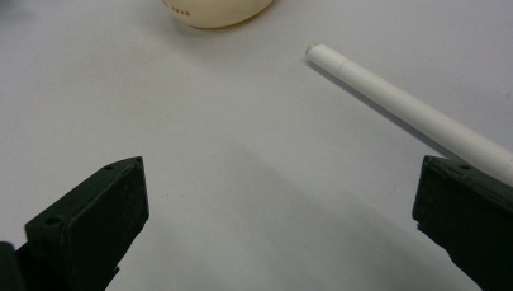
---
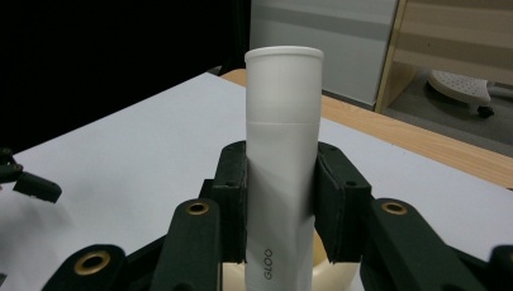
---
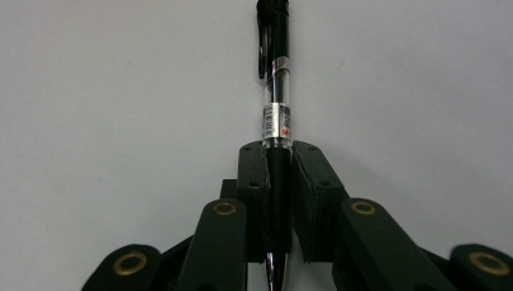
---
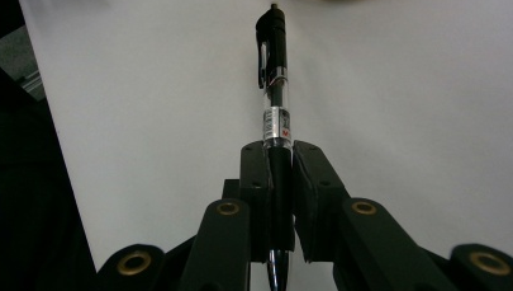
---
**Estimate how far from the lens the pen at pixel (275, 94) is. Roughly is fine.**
106 millimetres

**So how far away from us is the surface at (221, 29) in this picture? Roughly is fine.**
204 millimetres

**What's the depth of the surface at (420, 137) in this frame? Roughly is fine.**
145 millimetres

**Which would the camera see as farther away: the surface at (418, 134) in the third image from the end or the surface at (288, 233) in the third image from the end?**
the surface at (418, 134) in the third image from the end

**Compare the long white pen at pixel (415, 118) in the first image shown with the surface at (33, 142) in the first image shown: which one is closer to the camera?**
the long white pen at pixel (415, 118) in the first image shown

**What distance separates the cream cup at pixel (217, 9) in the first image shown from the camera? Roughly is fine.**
193 millimetres

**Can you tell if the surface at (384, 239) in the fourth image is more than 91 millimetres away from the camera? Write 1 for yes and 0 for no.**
0

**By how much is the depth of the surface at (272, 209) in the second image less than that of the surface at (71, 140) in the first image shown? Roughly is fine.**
98 millimetres

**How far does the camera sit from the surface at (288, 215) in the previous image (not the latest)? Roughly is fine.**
87 millimetres

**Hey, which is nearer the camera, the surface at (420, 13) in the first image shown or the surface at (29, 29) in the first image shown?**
the surface at (420, 13) in the first image shown

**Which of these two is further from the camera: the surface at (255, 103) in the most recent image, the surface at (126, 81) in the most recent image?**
the surface at (126, 81) in the most recent image

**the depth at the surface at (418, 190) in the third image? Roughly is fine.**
107 millimetres

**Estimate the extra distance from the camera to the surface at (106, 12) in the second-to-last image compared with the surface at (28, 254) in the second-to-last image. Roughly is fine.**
43 millimetres

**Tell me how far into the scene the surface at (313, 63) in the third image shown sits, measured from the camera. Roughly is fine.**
131 millimetres

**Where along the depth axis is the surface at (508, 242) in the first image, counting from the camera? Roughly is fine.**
61 millimetres

